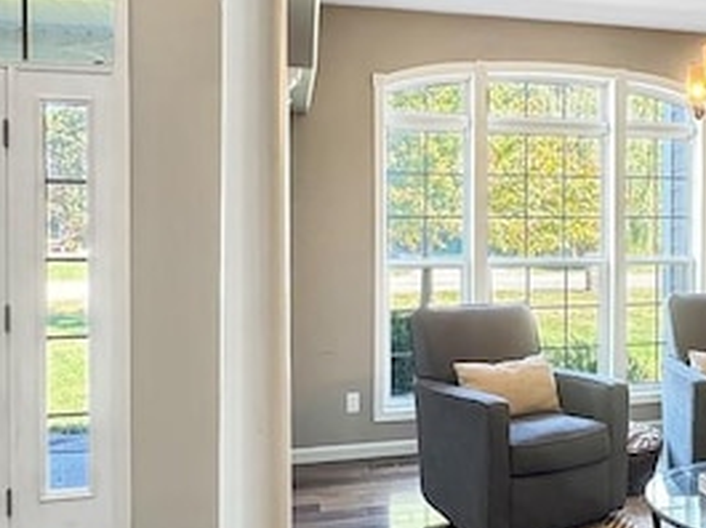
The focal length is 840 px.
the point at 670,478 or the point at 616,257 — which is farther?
the point at 616,257

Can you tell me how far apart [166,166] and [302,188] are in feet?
4.94

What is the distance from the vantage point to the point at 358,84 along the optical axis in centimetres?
516

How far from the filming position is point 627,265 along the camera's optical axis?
5.47 m

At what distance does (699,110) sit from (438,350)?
1.75 metres

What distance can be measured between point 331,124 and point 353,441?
76.0 inches

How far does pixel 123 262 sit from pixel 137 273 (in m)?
0.07

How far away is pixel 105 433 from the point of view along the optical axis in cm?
383

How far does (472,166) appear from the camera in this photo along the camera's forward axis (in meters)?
5.31

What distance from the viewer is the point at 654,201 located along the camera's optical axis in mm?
5529

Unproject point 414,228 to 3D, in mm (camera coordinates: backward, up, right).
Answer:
(-5374, 232, 417)

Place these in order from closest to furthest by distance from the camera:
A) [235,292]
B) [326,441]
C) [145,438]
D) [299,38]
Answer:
[235,292] < [299,38] < [145,438] < [326,441]

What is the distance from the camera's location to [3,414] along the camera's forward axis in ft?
12.5

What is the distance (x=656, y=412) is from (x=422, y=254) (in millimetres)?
1965

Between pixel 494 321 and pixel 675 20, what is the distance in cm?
241

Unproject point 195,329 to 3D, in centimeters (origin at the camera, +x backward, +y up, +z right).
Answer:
(-376, -27, -62)

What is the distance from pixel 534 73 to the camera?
531 centimetres

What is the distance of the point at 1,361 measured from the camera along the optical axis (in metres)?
3.79

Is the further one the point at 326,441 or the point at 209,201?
the point at 326,441

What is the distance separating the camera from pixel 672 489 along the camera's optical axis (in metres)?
3.23

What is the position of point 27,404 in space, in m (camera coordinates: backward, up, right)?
(-3.81, -0.56, -1.28)

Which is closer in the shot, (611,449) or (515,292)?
(611,449)

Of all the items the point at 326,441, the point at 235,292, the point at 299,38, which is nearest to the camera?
the point at 235,292
